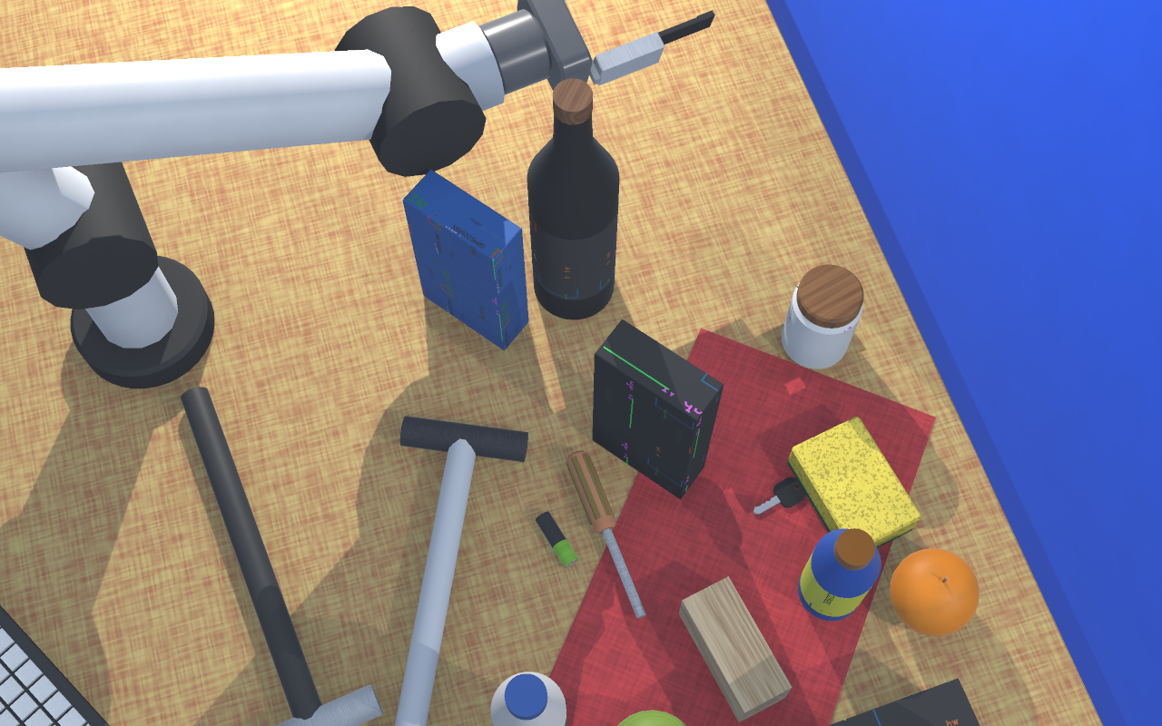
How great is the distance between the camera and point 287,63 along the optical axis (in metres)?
1.063

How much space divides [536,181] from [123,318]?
37.7cm

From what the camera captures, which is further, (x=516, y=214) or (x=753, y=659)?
(x=516, y=214)

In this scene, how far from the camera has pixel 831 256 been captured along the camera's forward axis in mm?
1322

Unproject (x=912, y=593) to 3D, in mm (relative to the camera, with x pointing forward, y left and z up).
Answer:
(1126, -269, -187)

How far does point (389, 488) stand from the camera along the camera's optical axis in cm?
122.4

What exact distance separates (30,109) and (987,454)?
116.0cm

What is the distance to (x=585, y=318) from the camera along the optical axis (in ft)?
4.242

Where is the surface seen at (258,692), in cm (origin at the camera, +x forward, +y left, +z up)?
(115.0, 26.7, -27.3)

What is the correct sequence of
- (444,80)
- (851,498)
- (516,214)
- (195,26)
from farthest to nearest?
(195,26)
(516,214)
(851,498)
(444,80)

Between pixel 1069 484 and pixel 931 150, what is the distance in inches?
15.88

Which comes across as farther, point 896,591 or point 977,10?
point 977,10

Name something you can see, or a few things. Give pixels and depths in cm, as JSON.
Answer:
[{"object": "bottle", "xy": [839, 573], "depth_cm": 108.6}, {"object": "sponge", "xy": [853, 483], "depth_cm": 118.9}]

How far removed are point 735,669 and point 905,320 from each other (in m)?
0.381

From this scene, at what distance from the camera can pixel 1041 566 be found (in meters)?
1.608

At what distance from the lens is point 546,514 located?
1200mm

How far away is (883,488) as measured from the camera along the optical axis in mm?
1187

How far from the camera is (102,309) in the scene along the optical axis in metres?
1.173
